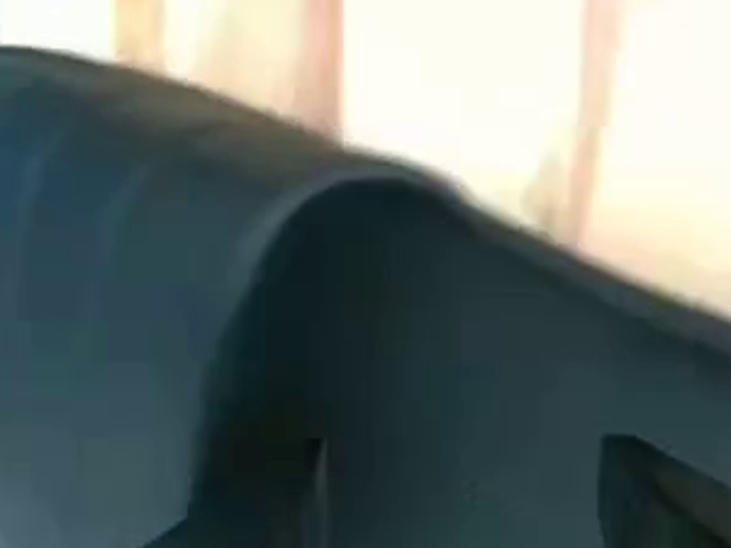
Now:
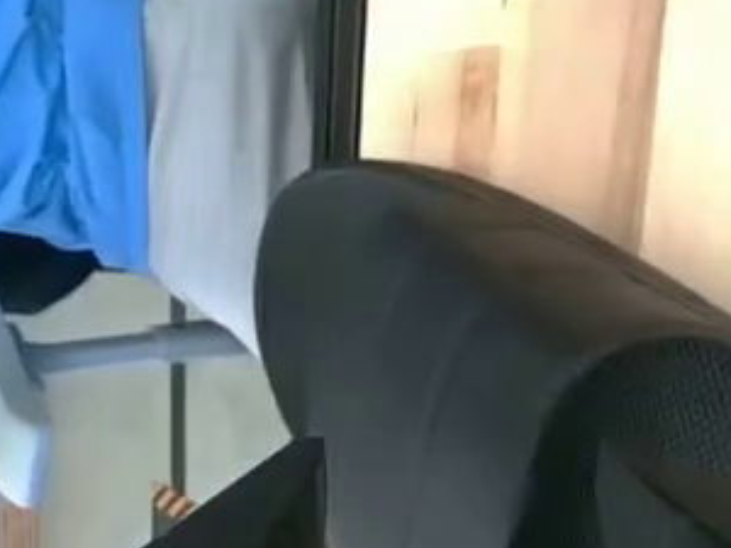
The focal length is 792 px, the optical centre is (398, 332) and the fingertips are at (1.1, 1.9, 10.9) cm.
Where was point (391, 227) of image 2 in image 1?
[27, 104]
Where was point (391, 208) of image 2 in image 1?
[25, 85]
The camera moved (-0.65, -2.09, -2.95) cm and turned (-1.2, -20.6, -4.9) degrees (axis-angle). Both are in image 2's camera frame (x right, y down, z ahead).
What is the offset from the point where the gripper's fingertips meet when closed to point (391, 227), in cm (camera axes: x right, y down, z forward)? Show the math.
Same point in image 1: (27, 104)
Lens distortion: small
Corrected for the turn = (27, 104) rotated by (1.2, 20.6, 4.9) degrees = (353, 90)
Shift in y = 90 − 227 = -137 px
Pixels from centre = 90 − 332 = -242 px
Depth = (focal length × move down − pixels from centre × move ahead) / shift = (792 × (-2.09) − (-242) × (-2.95)) / (-137) = (-1655.28 − 713.9) / (-137) = -2369.18 / (-137) = 17.3 cm
Right of the camera = (x − centre x) × depth / focal length = (391 − 398) × 17.3 / 792 = -0.2 cm
Down from the camera = (y − centre y) × depth / focal length = (227 − 332) × 17.3 / 792 = -2.3 cm
From the fingertips = (right, down, depth) − fingertips = (-0.2, -2.3, 17.3) − (1.1, 1.9, 10.9) = (-1.3, -4.2, 6.4) cm
Between the fingers? no
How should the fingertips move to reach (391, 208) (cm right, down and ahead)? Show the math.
Same point in image 1: (25, 85)
Lens distortion: small
Corrected for the turn = (25, 85) rotated by (1.2, 20.6, 4.9) degrees = (353, 73)
Shift in y = 73 − 208 = -135 px
Pixels from centre = 73 − 332 = -259 px
Depth = (focal length × move down − pixels from centre × move ahead) / shift = (792 × (-2.09) − (-259) × (-2.95)) / (-135) = (-1655.28 − 764.05) / (-135) = -2419.33 / (-135) = 17.9 cm
Right of the camera = (x − centre x) × depth / focal length = (391 − 398) × 17.9 / 792 = -0.2 cm
Down from the camera = (y − centre y) × depth / focal length = (208 − 332) × 17.9 / 792 = -2.8 cm
From the fingertips = (right, down, depth) − fingertips = (-0.2, -2.8, 17.9) − (1.1, 1.9, 10.9) = (-1.3, -4.7, 7.0) cm
Between the fingers? no
